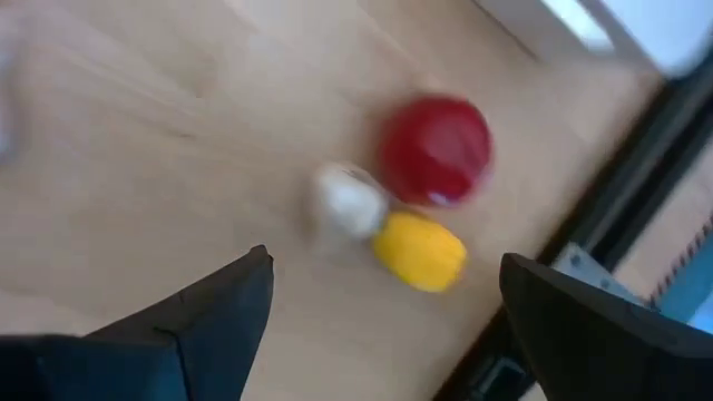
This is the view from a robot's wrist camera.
For the yellow lemon at pixel (421, 252), what's the left/right correction for the gripper?
right: 1.1 inches
how far in front of the tool tip is the yellow lemon at pixel (421, 252), along the approach
approx. 3.9 inches
